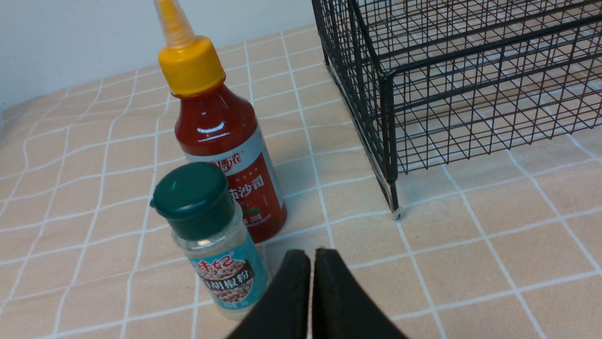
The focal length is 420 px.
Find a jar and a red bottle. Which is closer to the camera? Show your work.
Jar: at (214, 240), depth ≈ 20.9 cm
Red bottle: at (220, 136), depth ≈ 23.9 cm
Depths: 20.9 < 23.9
Closer to the camera: jar
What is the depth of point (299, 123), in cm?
39.5
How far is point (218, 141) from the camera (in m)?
0.24
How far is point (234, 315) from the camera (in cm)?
25.5
